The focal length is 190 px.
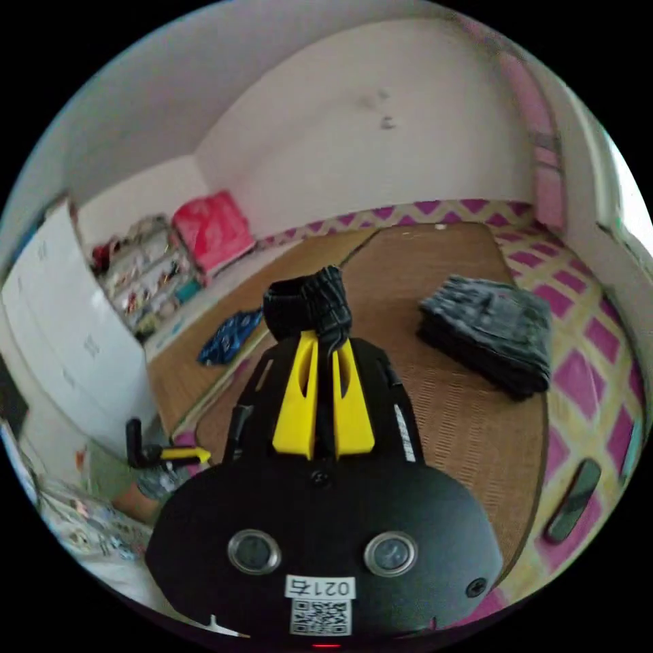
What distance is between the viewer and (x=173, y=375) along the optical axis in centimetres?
105.8

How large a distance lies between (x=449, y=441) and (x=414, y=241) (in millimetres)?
1424

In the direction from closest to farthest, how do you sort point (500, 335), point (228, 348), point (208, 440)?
point (500, 335)
point (208, 440)
point (228, 348)

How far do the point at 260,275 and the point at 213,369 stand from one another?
126.0 cm

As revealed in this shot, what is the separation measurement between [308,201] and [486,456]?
280.6cm

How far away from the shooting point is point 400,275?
40.66 inches

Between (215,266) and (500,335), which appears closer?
(500,335)

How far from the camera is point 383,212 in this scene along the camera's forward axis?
1854 mm

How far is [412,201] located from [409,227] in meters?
0.334

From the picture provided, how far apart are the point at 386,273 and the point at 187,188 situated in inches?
151.35

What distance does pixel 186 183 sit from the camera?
229.8 cm

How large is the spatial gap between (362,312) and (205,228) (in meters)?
3.025

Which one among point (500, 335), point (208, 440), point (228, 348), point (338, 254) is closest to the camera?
point (500, 335)

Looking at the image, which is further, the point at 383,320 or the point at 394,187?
the point at 394,187

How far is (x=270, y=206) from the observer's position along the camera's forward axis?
2.465m

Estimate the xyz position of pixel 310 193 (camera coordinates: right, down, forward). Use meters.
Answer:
(-0.238, -1.755, 2.094)

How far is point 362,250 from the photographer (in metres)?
1.500

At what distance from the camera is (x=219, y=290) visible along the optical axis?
2.193 metres

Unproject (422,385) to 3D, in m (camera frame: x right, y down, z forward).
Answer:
(0.279, 0.157, 0.530)

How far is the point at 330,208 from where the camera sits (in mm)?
2120

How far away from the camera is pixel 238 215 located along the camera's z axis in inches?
107.48

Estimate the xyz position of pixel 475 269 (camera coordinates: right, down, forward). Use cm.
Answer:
(80.3, -34.8, 85.5)
